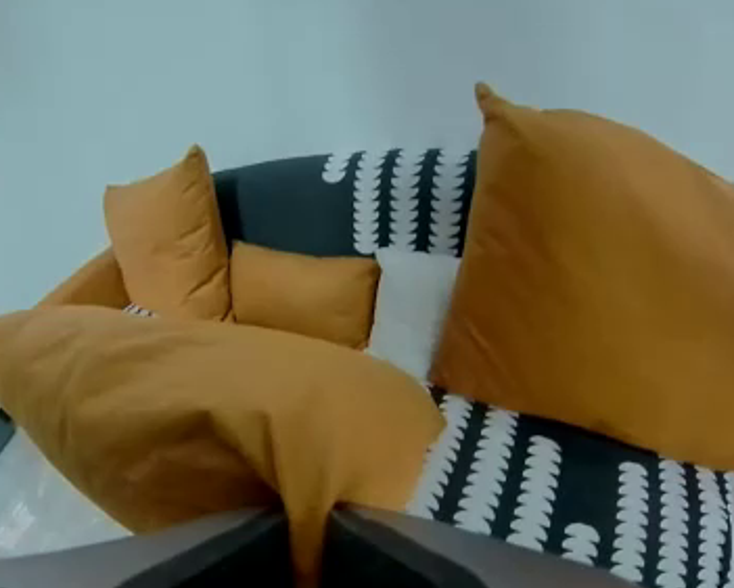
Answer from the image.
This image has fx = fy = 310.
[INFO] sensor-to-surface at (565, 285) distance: 30.4 cm.
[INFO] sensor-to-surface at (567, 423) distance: 37.1 cm.
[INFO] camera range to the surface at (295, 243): 62.4 cm.
